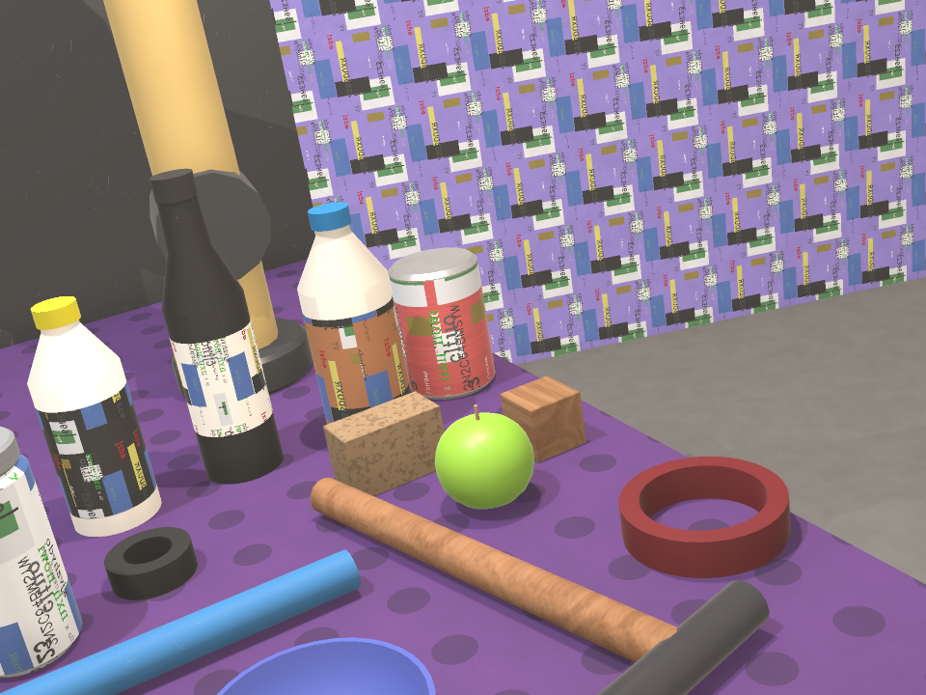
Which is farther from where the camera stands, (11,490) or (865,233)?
(865,233)

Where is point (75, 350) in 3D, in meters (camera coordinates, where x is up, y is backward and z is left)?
(-0.002, -0.752, 0.263)

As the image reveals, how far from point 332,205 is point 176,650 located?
1.129ft

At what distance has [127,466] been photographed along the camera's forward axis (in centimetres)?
78.1

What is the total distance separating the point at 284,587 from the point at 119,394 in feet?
0.70

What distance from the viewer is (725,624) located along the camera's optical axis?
55.4cm

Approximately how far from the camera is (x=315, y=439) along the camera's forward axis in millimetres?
882

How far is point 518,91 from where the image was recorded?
310.6 centimetres

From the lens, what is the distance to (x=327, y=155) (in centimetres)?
307.6

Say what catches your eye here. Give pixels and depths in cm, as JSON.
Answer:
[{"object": "bottle", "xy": [213, 342], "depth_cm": 79.1}]

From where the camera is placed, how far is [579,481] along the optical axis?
2.479ft

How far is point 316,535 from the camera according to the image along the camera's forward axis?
743 millimetres

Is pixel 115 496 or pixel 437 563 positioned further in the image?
pixel 115 496

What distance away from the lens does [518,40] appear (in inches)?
120.39

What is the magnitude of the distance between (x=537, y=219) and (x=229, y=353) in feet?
8.22

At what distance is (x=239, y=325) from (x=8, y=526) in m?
0.24

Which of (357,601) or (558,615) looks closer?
(558,615)

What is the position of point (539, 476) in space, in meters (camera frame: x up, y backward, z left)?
(-0.090, -0.770, -0.053)
